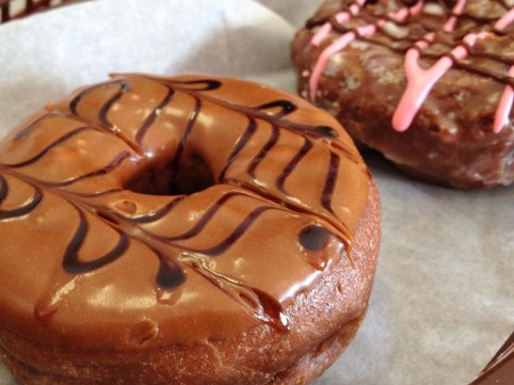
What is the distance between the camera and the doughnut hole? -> Close to 0.223 meters.
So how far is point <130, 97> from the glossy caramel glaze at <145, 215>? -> approx 0.040 meters
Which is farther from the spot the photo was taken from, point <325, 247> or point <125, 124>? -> It would be point <125, 124>.
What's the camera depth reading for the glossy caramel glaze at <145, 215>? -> 0.191 meters, roughly.
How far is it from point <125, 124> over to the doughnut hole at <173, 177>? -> They're about 0.017 meters apart.
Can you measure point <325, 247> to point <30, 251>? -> Straight line: 0.056 meters.
